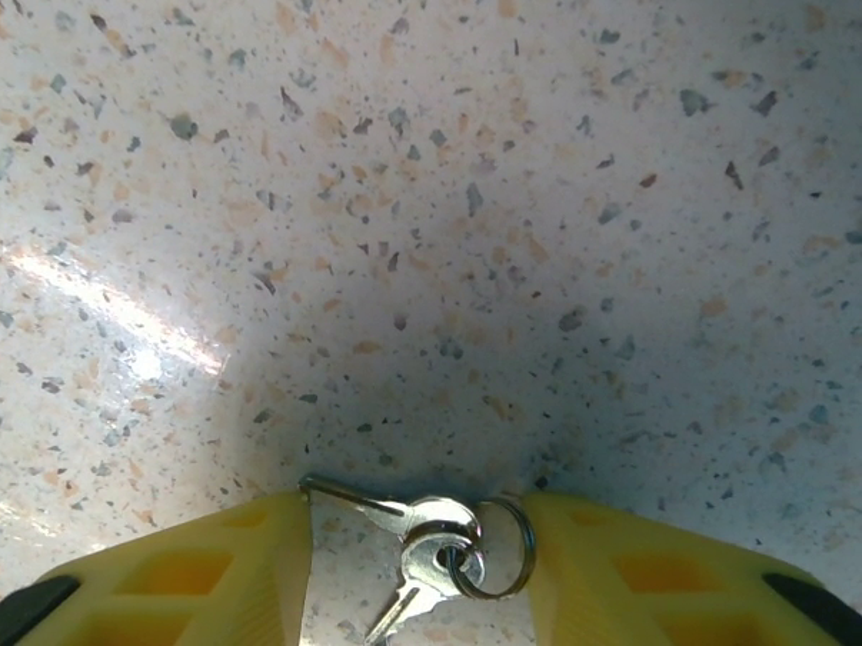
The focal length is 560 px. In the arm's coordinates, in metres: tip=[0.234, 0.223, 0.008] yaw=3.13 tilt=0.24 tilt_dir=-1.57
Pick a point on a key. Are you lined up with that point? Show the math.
Key: at (412, 589)
Where the gripper would land: (415, 516)
Gap right in the picture: about 0.000 m
Gap up in the picture: about -0.014 m
Picture right, in the arm's axes = (cos(yaw), sin(yaw)) = (cos(3.13), sin(3.13)) = (-1.000, 0.012)
Picture up, in the arm's axes = (-sin(yaw), cos(yaw)) = (-0.012, -1.000)
Move = gap right * picture right + gap up * picture up = 0.000 * (-1.000, 0.012) + (-0.014) * (-0.012, -1.000) = (0.000, 0.014) m
Goal = tip + move = (0.234, 0.223) + (0.000, 0.014) = (0.234, 0.237) m
Length of the move = sqrt(0.000^2 + 0.014^2) = 0.014 m
Lined up (within 0.02 m)? 0.014 < 0.02, so yes
